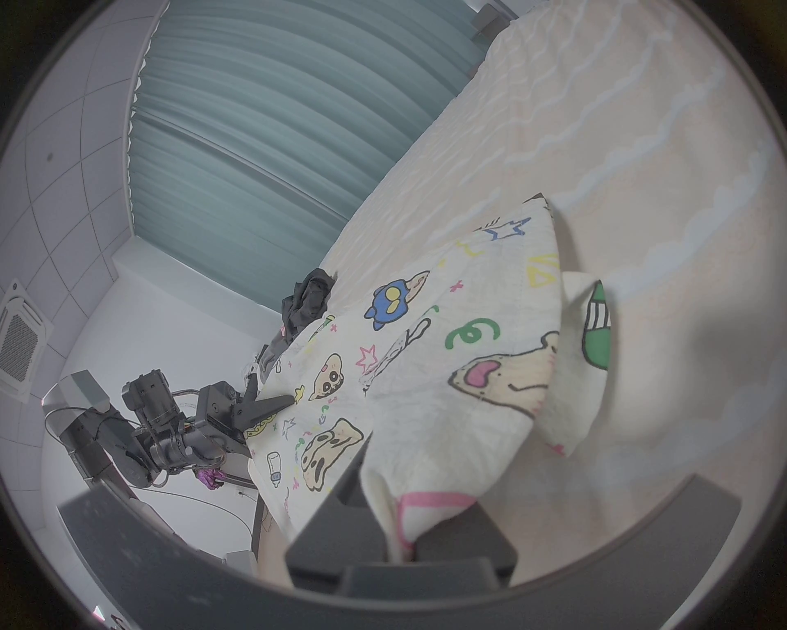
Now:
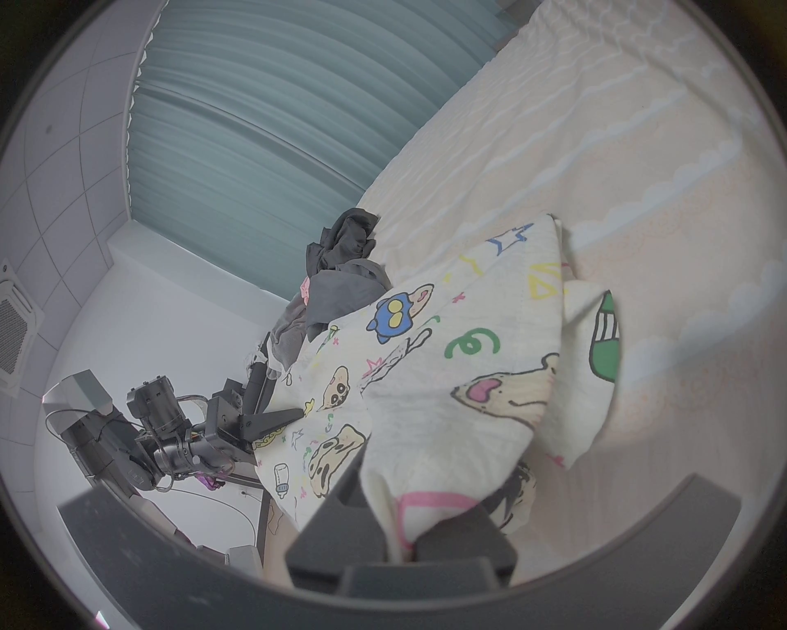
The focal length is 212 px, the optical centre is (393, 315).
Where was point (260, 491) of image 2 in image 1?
[256, 492]
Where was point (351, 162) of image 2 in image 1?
[335, 193]
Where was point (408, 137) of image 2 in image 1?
[386, 170]
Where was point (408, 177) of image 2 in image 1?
[358, 244]
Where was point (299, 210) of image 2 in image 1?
[290, 236]
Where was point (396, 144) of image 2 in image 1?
[374, 177]
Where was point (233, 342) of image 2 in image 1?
[232, 354]
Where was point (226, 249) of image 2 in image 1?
[225, 268]
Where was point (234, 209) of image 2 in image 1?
[230, 233]
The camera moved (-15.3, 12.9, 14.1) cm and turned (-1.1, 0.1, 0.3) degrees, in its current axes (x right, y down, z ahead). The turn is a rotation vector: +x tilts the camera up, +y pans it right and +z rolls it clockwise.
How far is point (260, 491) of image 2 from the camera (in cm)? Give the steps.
In image 1: (256, 492)
Lens distortion: too large to triangulate
Depth ≈ 142.4 cm
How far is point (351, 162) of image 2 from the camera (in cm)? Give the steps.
In image 1: (335, 193)
Lens distortion: too large to triangulate
Depth ≈ 126.2 cm
